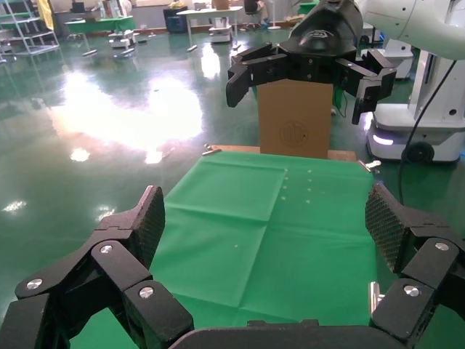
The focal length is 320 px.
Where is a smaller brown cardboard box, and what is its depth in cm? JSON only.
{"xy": [293, 101], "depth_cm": 168.2}
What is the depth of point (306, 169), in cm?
105.4
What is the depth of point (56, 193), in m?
2.15
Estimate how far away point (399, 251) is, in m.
0.12
